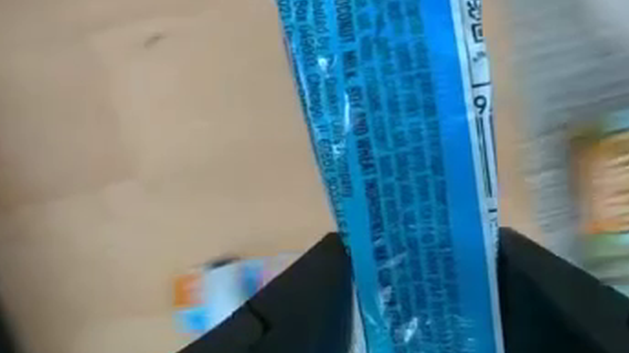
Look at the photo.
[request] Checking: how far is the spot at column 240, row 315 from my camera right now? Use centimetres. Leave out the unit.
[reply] 7.4
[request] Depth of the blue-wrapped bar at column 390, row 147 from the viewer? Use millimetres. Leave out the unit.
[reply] 93
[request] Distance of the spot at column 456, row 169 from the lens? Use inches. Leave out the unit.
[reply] 3.6
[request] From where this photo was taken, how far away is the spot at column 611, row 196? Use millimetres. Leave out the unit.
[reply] 179
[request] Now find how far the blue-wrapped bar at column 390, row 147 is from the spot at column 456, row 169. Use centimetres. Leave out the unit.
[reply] 1.1
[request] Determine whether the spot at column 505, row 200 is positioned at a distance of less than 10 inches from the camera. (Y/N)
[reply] Y
